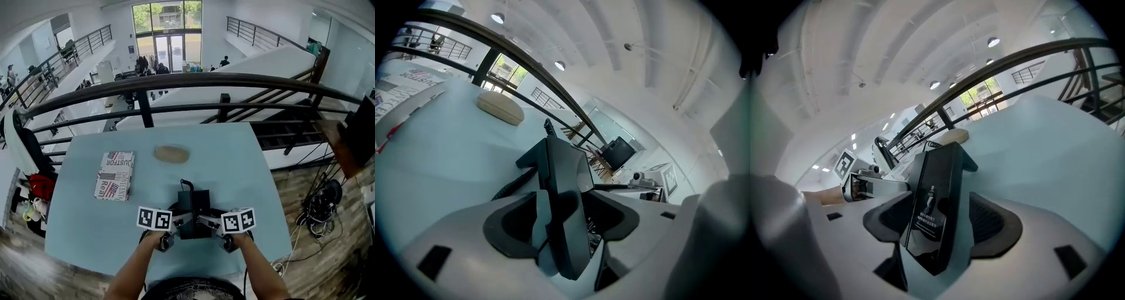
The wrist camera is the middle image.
Depth-wise, pixel 622,77 exceeds pixel 604,145 by 0.92 m.
Depth-wise, pixel 604,134 exceeds pixel 485,170 by 4.32 m.
Depth-wise, pixel 569,71 exceeds pixel 642,140 by 1.06 m.
The photo places pixel 558,71 at a depth of 4.69 m.
The vector from pixel 485,170 to pixel 622,77 has a length of 4.41 m.
The distance separating pixel 569,71 and pixel 558,71 is roughly 1.05 m.
